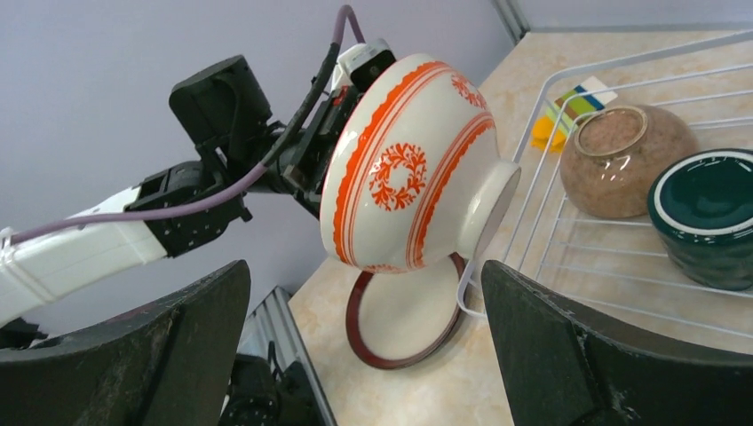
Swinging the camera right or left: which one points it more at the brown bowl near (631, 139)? right
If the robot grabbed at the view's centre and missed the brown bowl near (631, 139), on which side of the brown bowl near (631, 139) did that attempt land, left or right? left
